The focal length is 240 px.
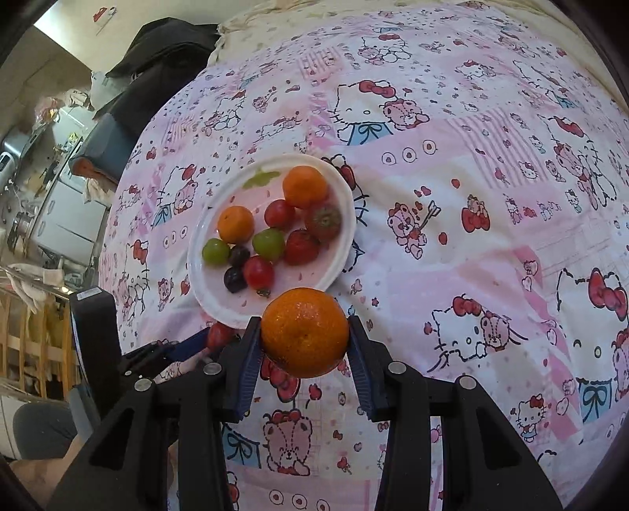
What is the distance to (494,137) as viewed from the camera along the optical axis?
0.161 m

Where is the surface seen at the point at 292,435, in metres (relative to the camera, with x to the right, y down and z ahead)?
(-0.010, 0.144, 0.163)

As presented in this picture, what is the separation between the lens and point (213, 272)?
26.6 cm

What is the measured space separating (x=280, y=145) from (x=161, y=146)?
1.036ft

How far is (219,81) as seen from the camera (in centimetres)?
50.7

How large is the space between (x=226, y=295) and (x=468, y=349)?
23.1 centimetres

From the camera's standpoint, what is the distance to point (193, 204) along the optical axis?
307 mm

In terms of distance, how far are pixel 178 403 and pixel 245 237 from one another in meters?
0.215

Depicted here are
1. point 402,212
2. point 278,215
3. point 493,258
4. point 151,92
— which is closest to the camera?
point 493,258

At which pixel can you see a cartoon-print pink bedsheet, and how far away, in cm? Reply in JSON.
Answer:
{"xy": [452, 244], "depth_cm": 17.2}

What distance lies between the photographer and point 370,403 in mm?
65

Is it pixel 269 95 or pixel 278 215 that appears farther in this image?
pixel 269 95

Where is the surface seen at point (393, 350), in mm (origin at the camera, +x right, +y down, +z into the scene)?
(63, 62, 154)

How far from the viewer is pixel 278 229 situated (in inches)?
9.42

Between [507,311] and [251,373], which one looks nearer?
[251,373]

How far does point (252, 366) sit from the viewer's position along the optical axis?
9.0 centimetres

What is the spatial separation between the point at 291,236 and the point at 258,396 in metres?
0.152

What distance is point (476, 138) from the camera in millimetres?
170
